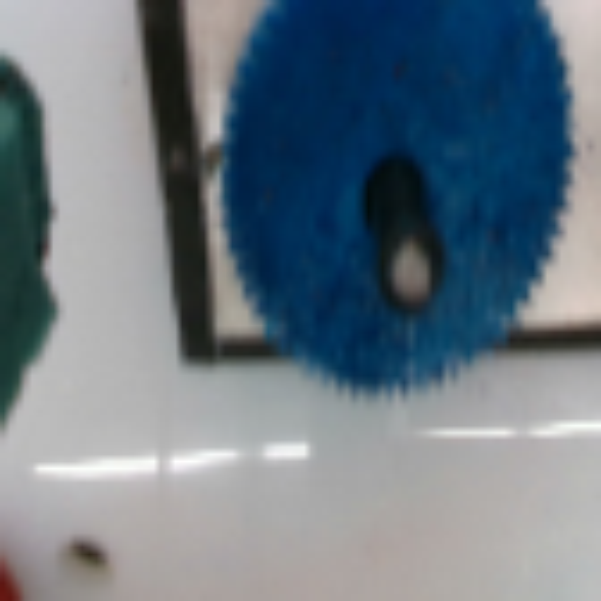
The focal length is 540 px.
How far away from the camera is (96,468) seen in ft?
1.25

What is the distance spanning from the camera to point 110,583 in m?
0.40

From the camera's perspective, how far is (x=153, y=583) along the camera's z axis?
40.4 cm

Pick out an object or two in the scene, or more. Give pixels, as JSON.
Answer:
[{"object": "plate", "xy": [168, 182]}, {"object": "blue gear", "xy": [397, 182]}]

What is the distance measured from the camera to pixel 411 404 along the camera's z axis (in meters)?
0.35

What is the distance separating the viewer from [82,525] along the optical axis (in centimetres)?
39.6

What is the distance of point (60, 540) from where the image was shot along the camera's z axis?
399 mm
